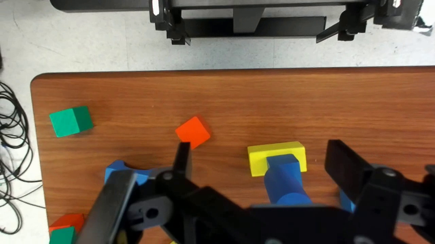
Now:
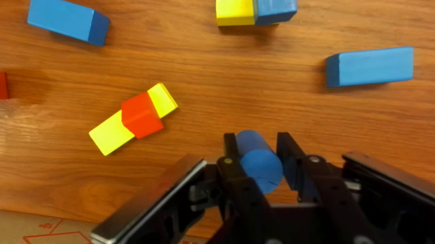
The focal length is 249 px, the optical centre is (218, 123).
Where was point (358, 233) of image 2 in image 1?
on the gripper
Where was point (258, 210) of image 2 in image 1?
on the gripper
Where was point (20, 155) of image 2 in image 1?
out of view
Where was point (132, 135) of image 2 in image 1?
out of view
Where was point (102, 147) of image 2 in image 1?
out of view
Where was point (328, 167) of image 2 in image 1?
on the gripper
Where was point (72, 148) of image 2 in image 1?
out of view
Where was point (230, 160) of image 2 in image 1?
on the gripper
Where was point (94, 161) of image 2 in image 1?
out of view
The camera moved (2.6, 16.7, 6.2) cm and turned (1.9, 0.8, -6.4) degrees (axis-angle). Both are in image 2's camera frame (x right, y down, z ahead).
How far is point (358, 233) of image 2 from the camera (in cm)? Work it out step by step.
Same point in image 1: it moves with the camera, so can't triangulate
Estimated depth ≈ 7.1 cm
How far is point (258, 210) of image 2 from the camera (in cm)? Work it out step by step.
Same point in image 1: it moves with the camera, so can't triangulate
Estimated depth ≈ 8.3 cm
